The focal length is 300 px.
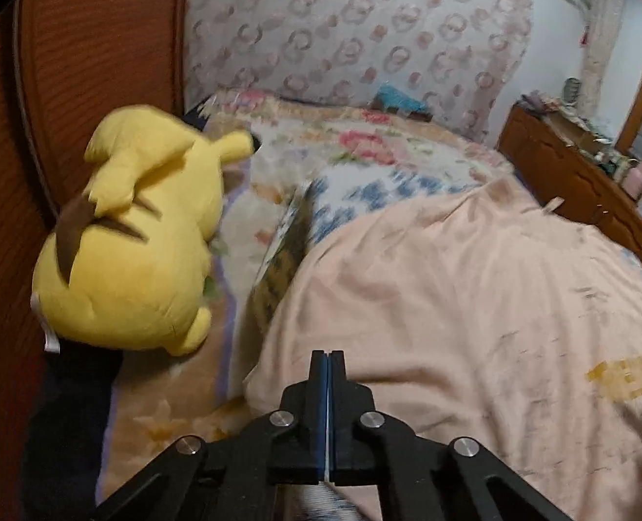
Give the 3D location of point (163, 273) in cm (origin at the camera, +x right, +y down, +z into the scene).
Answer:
(-16.8, 1.1, 28.9)

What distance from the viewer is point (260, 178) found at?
67.1 centimetres

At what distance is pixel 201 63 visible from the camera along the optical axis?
1.484m

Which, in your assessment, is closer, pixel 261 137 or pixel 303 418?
pixel 303 418

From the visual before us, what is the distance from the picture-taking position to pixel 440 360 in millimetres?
153

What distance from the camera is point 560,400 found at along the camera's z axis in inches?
5.51

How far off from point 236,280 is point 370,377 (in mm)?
366

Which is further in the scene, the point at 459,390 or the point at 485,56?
the point at 485,56

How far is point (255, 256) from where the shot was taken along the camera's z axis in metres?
0.514

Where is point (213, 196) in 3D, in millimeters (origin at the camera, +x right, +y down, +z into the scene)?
(-167, -101, 442)

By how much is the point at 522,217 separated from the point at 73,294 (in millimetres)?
495

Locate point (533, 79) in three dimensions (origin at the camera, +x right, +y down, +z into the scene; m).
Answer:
(1.483, -1.349, 1.451)

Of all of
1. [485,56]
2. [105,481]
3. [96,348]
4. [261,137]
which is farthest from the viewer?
[485,56]

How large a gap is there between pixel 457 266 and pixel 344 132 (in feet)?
3.080

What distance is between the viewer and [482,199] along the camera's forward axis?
273 millimetres

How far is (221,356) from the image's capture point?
381 mm

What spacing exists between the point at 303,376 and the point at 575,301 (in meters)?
0.267

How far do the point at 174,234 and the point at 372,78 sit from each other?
177.4 centimetres

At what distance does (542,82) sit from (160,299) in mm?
2513

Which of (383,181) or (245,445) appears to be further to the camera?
(383,181)

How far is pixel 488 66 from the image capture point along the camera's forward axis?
56.84 inches

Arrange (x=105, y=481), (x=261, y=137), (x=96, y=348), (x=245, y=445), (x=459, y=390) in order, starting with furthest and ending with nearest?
(x=261, y=137), (x=96, y=348), (x=105, y=481), (x=459, y=390), (x=245, y=445)

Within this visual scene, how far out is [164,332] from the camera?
0.292m
